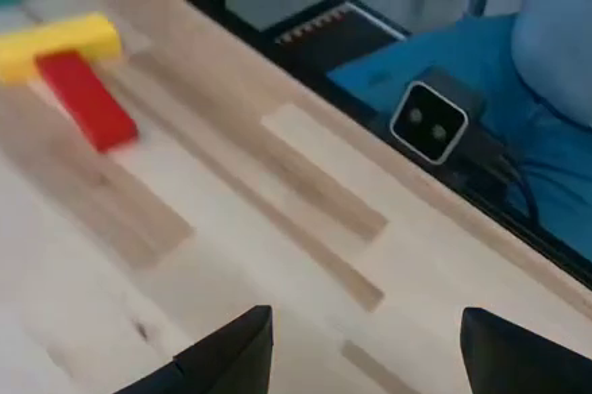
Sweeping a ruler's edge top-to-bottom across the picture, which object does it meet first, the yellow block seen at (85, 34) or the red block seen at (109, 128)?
the yellow block
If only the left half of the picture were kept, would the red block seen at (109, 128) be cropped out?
no
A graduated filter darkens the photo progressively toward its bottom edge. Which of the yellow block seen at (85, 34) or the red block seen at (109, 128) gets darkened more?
the red block
